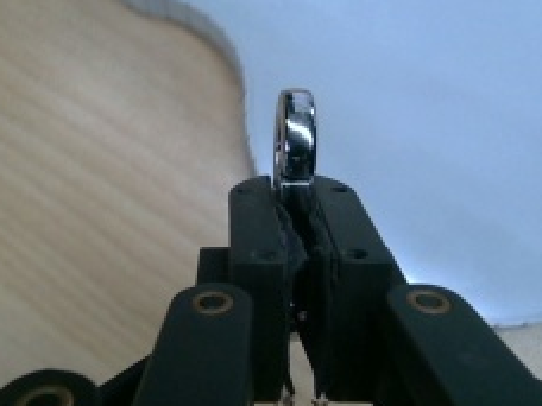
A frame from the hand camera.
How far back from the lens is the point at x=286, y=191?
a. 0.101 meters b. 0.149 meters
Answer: a.
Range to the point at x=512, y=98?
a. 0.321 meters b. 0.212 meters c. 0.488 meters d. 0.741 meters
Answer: b.
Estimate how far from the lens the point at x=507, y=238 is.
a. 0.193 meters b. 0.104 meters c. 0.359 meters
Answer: a.
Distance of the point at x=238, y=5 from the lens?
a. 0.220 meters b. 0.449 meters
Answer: a.
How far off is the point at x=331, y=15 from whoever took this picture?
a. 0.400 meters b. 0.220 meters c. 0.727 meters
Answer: b.
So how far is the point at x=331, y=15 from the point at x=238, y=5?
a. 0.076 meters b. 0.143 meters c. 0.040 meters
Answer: c.
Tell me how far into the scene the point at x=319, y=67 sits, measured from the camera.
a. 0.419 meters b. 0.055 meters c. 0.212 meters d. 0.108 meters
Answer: c.
